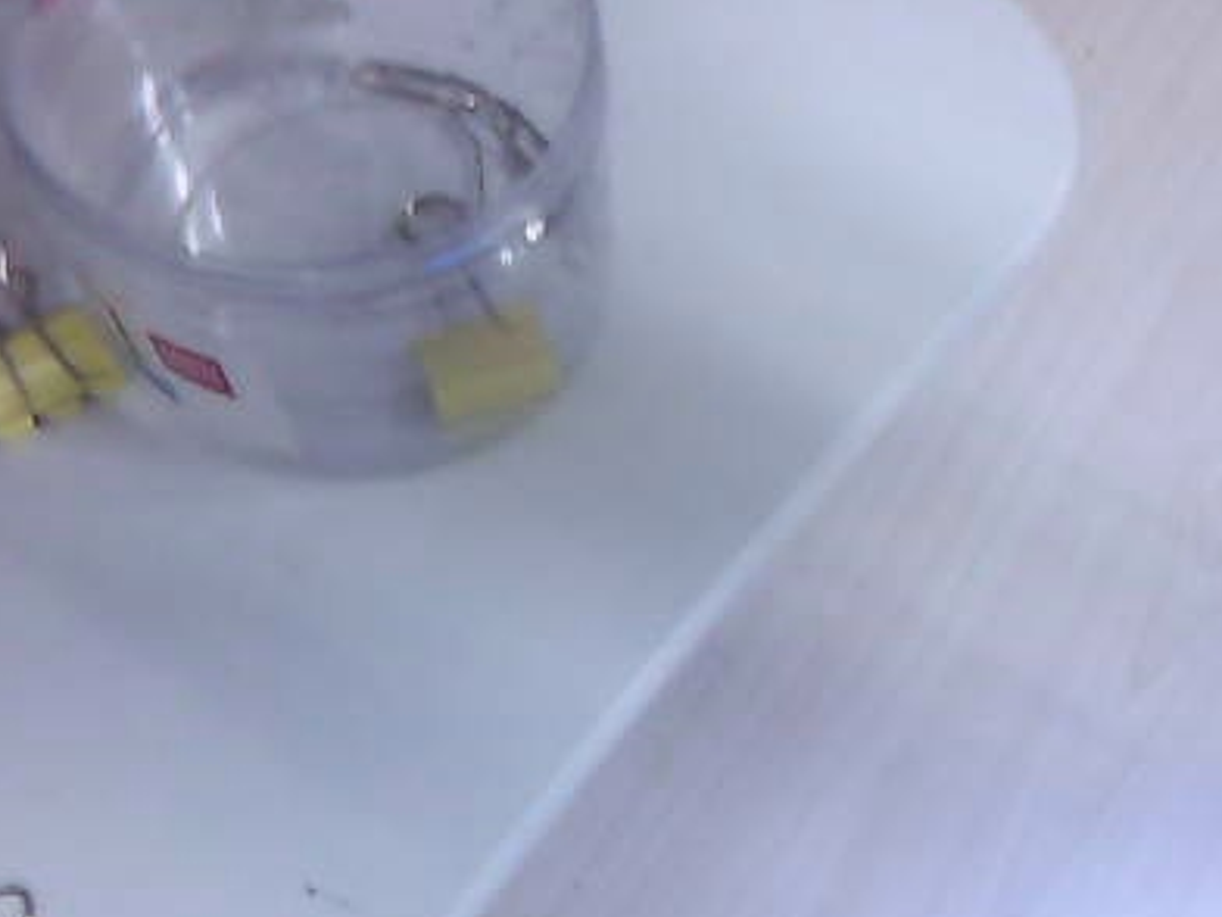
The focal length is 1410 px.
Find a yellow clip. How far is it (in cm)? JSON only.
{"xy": [494, 366], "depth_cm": 26.1}
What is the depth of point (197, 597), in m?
0.264
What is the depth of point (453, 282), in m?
0.234
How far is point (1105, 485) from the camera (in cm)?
36.3
